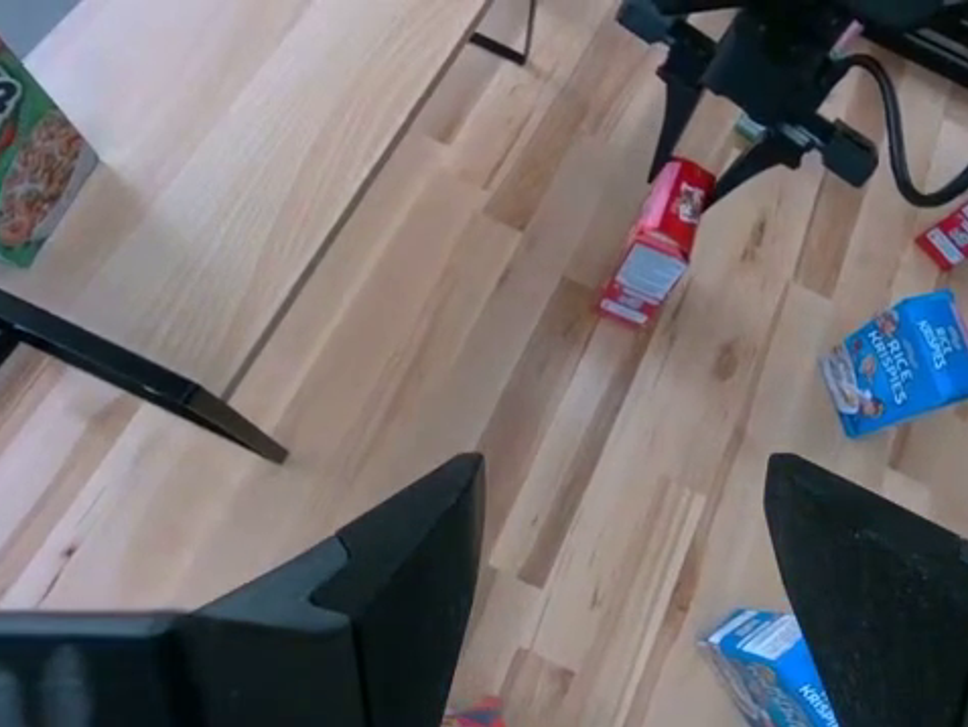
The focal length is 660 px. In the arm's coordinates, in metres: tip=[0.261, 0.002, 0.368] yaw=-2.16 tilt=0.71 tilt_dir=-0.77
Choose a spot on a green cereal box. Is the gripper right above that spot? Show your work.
Green cereal box: pixel (9, 161)
Spot straight below the gripper: (506, 581)
Offset right in the picture ≈ -0.245 m
Offset up in the picture ≈ 0.172 m
Picture right, in the arm's axes = (cos(yaw), sin(yaw)) = (cos(-2.16), sin(-2.16)) = (-0.556, -0.831)
Picture up, in the arm's axes = (-sin(yaw), cos(yaw)) = (0.831, -0.556)
Move = offset right * picture right + offset up * picture up = -0.245 * (-0.556, -0.831) + 0.172 * (0.831, -0.556) = (0.279, 0.108) m
Goal = tip + move = (0.261, 0.002) + (0.279, 0.108) = (0.540, 0.110) m
Distance to move = sqrt(0.279^2 + 0.108^2) = 0.299 m
Lined up (within 0.02 m)? 0.299 >= 0.02, so no
